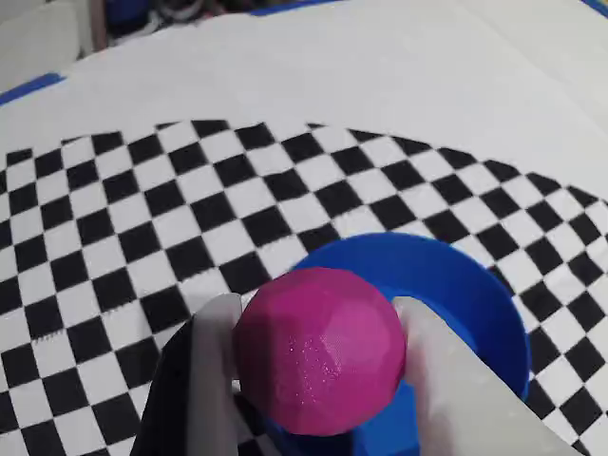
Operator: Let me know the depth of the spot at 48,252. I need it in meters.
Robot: 0.225 m.
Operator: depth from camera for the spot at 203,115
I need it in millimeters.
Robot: 294 mm.
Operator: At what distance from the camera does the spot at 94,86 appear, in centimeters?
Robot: 30.5 cm.
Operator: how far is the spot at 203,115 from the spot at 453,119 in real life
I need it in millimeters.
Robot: 153 mm.
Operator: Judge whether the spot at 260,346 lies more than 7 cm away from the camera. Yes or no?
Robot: Yes.
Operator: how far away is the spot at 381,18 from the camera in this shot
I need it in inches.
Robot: 15.2 in.
